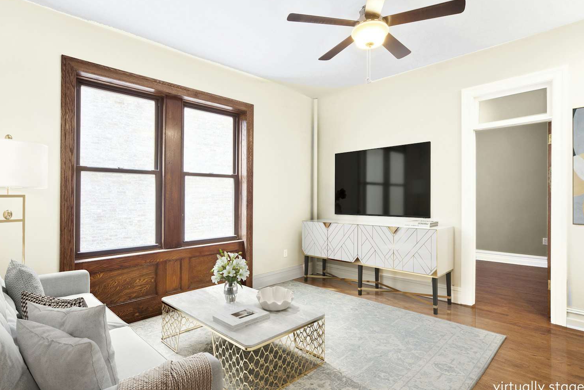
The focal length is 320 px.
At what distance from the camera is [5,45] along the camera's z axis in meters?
2.39

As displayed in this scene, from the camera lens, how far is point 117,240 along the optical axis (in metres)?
3.07

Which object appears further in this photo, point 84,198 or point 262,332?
point 84,198

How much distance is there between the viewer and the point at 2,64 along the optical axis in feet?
7.82

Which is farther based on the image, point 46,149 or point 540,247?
point 540,247

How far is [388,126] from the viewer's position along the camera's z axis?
14.0 ft

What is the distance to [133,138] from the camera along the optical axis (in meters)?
3.20

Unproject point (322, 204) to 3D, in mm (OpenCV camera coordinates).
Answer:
(477, 147, 5013)

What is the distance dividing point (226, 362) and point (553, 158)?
11.2 ft

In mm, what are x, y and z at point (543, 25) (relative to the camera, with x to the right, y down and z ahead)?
(2263, -1526, 2865)

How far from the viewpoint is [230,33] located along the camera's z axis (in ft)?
9.65

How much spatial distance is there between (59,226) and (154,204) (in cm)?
88

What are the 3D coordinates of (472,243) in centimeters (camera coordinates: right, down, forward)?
(201, 54, 355)

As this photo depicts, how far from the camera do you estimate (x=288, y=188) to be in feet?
15.2

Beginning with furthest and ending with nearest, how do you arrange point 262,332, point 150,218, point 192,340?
point 150,218, point 192,340, point 262,332

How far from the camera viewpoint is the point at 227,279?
93.3 inches

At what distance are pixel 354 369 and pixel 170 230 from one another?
2.25m

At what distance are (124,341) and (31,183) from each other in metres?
1.20

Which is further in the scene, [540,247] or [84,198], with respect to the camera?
[540,247]

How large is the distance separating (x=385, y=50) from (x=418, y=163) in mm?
1417

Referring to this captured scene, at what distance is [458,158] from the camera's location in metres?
3.64

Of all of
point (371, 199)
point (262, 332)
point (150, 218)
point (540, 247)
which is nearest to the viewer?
point (262, 332)

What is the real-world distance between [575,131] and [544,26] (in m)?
0.99
